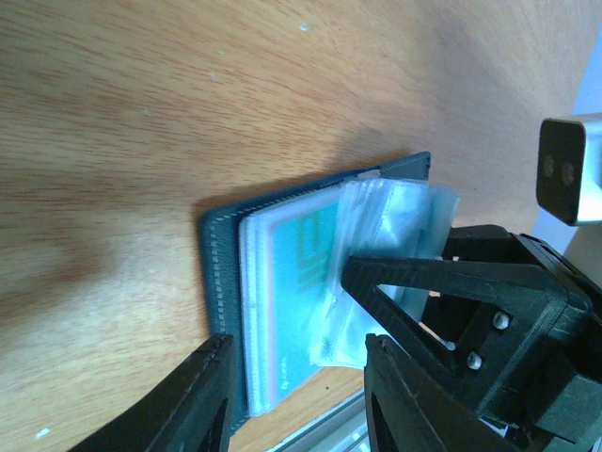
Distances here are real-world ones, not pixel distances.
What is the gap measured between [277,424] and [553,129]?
19.5 cm

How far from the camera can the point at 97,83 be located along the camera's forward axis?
0.295 ft

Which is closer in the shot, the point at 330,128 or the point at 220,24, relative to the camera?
the point at 220,24

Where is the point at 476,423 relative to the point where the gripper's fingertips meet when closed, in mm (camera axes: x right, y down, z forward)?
(26, -4, -40)

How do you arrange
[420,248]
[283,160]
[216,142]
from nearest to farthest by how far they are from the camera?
[216,142] → [283,160] → [420,248]

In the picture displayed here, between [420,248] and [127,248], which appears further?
[420,248]

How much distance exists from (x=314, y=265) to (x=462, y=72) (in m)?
0.178

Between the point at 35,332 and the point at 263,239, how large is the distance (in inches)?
2.78

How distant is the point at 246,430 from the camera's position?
17.7cm

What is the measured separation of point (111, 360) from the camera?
0.372 ft

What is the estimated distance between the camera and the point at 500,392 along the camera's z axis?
140 mm

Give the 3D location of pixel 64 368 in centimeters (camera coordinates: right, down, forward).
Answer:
(-6.6, 4.1, 10.3)

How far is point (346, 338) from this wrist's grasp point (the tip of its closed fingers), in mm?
87

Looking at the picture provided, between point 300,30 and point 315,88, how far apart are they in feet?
0.073

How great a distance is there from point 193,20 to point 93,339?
0.316ft

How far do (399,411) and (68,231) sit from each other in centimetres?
8.9

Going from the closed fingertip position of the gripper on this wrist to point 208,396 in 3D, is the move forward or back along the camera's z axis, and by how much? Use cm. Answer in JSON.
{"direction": "back", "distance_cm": 2.2}

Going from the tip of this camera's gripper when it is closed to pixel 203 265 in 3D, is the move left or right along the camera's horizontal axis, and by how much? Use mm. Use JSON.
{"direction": "left", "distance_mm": 34}

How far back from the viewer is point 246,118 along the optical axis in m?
0.126

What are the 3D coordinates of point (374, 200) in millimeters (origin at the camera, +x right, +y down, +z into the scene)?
(33, -10, 160)

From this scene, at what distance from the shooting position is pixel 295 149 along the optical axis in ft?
0.485

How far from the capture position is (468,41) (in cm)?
23.9

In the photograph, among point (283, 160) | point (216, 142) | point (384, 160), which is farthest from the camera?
point (384, 160)

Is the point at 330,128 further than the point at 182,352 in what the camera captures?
Yes

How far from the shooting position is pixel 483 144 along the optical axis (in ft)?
1.035

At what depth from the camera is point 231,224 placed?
0.417 feet

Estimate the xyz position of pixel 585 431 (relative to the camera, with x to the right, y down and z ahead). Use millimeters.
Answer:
(98, 71, 126)
